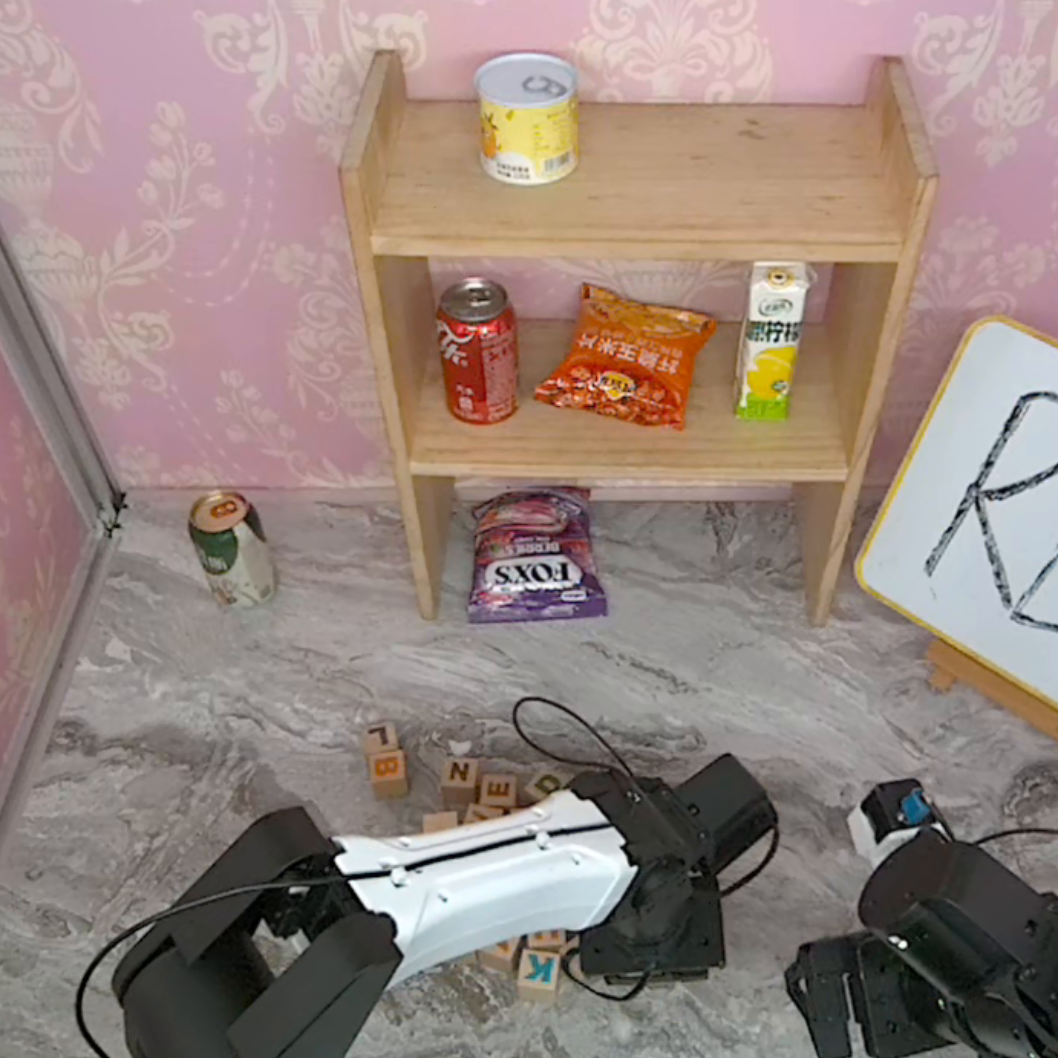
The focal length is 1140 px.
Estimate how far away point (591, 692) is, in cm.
107.2
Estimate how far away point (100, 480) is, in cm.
122.9
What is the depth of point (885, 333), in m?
0.84
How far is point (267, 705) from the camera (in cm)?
106.4
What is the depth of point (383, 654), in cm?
110.4
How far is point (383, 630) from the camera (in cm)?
112.5
